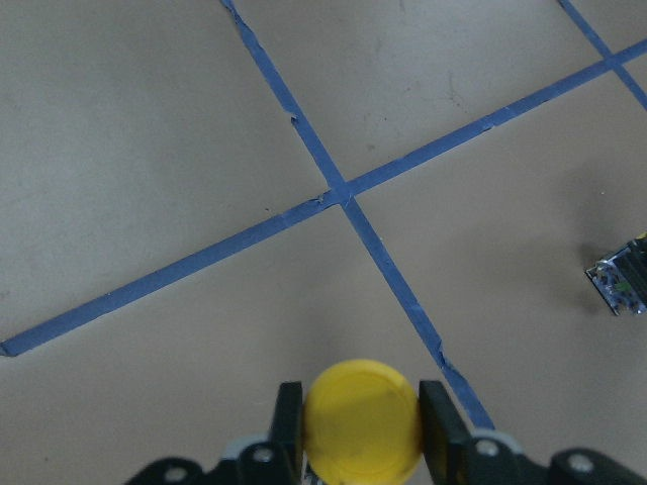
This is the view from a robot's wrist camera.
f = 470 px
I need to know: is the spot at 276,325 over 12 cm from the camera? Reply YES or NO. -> YES.
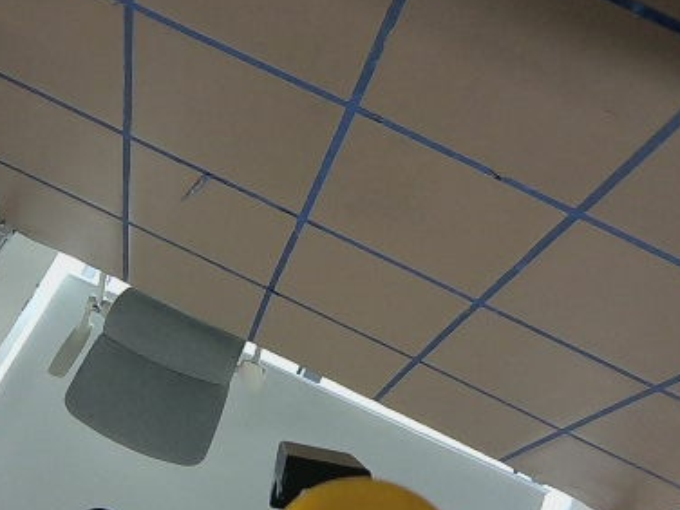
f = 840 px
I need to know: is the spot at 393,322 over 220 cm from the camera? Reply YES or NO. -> NO.
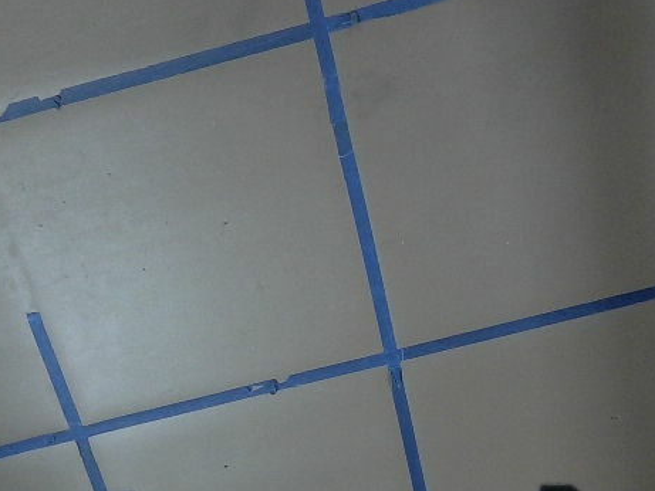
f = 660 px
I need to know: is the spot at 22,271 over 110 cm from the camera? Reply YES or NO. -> NO.
